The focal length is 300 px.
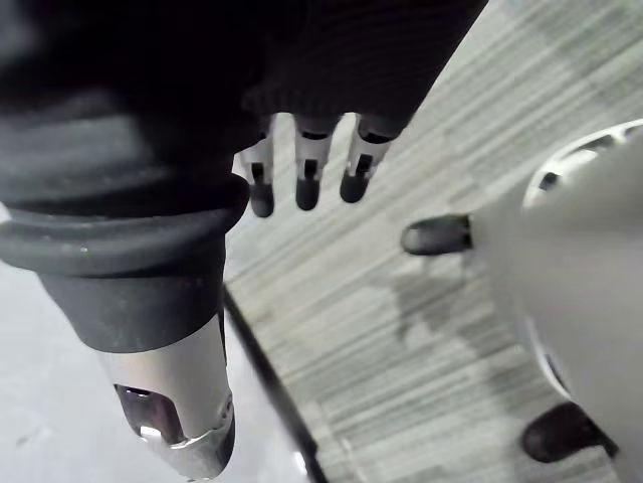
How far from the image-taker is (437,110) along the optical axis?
54.6cm

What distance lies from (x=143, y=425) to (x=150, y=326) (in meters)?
0.031

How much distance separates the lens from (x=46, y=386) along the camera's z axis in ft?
1.124

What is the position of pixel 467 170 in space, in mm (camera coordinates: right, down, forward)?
(272, -147, 530)

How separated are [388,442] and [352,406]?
0.092 meters

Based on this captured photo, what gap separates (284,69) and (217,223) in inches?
1.34

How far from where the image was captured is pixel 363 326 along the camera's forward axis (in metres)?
0.595

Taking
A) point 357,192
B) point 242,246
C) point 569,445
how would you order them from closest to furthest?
point 357,192 < point 569,445 < point 242,246

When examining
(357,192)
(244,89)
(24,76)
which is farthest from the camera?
(357,192)

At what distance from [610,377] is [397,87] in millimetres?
180

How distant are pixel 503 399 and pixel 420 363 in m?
0.143

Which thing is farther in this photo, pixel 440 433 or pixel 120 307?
pixel 440 433

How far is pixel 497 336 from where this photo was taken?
20.28 inches

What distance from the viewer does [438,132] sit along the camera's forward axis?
54.5 cm

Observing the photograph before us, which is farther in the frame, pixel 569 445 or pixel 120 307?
pixel 569 445

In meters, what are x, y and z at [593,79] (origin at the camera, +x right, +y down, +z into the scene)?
(0.450, -0.280, 0.471)

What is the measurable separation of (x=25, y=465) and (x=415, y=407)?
558 millimetres

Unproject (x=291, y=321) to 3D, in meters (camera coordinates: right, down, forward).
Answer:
(-0.046, 0.146, 0.649)

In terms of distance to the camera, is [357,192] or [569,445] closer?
[357,192]

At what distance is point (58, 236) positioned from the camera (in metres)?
0.049

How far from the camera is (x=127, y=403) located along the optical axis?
0.231ft

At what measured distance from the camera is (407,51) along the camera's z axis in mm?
63

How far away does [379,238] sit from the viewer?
581 mm
